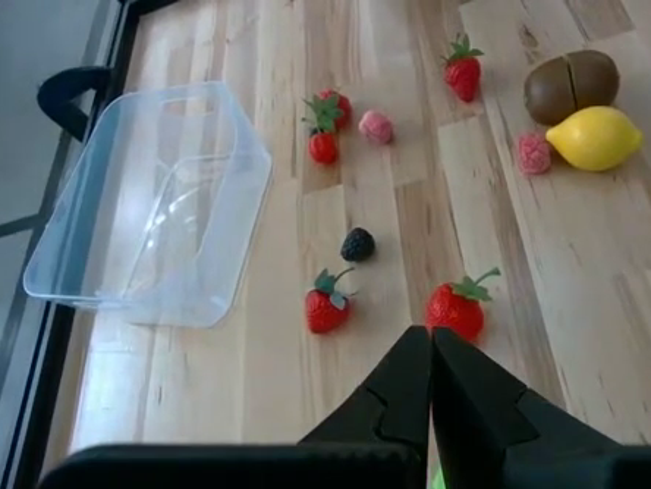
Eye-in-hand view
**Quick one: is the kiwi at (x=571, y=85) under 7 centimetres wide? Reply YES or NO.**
YES

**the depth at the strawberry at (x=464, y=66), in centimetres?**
Roughly 38.1 centimetres from the viewpoint.

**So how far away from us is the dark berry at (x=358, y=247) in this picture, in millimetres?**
Maybe 350 millimetres.

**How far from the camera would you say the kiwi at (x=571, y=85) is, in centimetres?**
Looks like 32.8 centimetres.

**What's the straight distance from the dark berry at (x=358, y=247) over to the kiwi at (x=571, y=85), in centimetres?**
The distance is about 18.7 centimetres.

